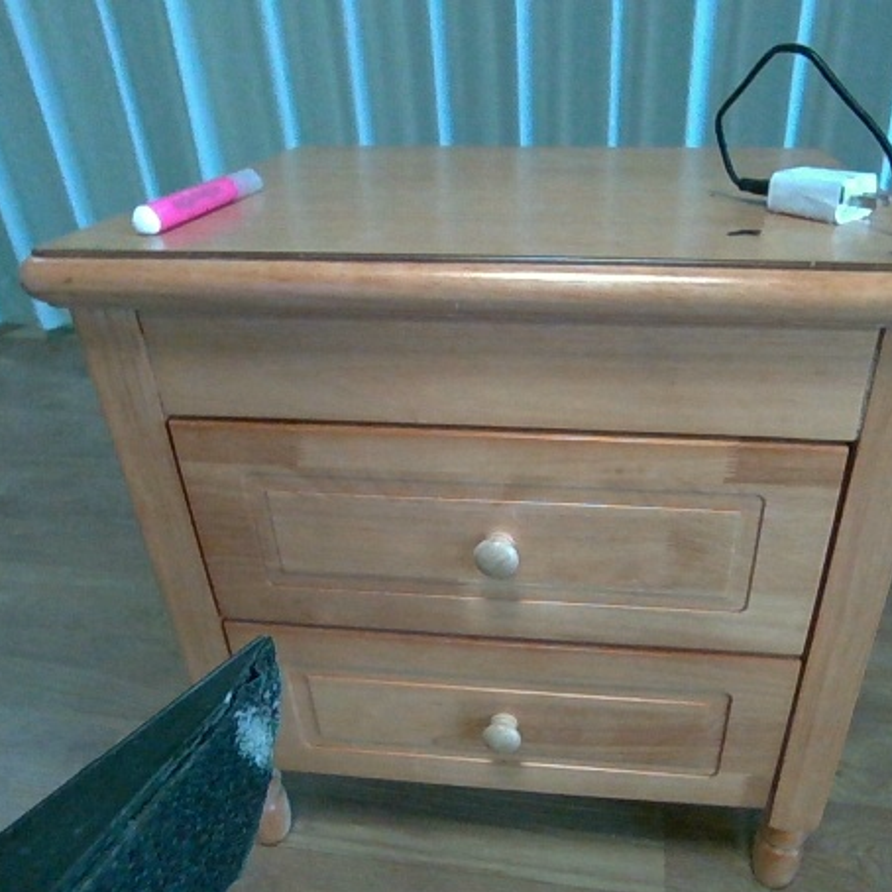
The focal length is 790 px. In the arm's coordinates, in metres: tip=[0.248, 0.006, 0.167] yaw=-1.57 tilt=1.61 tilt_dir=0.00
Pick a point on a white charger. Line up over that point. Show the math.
White charger: pixel (822, 193)
Going straight down, the gripper lands: below the image
Offset right in the image ≈ 0.152 m
Offset up in the image ≈ 0.362 m
Image right, in the arm's axes = (cos(yaw), sin(yaw)) = (cos(-1.57), sin(-1.57)) = (0.001, -1.000)
Image up, in the arm's axes = (-sin(yaw), cos(yaw)) = (1.000, 0.001)
Move = offset right × image right + offset up × image up = 0.152 × (0.001, -1.000) + 0.362 × (1.000, 0.001) = (0.362, -0.152) m
Goal = tip + move = (0.248, 0.006) + (0.362, -0.152) = (0.610, -0.146) m
Distance to move = √(0.362² + (-0.152)²) = 0.393 m
Already lined up (within 0.02 m)? 0.393 ≥ 0.02, so no
